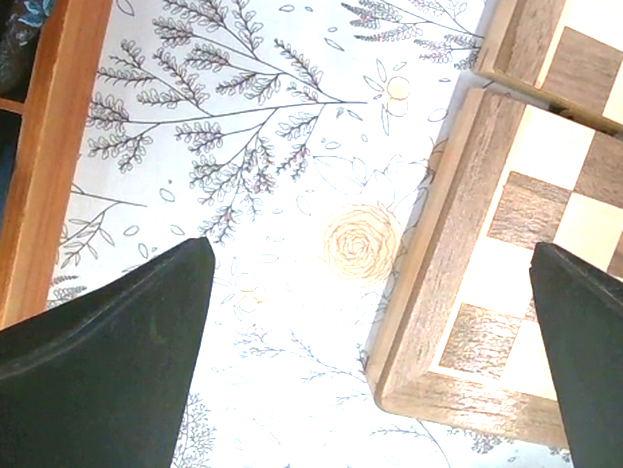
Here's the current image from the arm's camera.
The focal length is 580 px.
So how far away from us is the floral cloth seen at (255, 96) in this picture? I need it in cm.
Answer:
23.9
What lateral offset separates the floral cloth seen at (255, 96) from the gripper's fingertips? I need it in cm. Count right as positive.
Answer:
-5.1
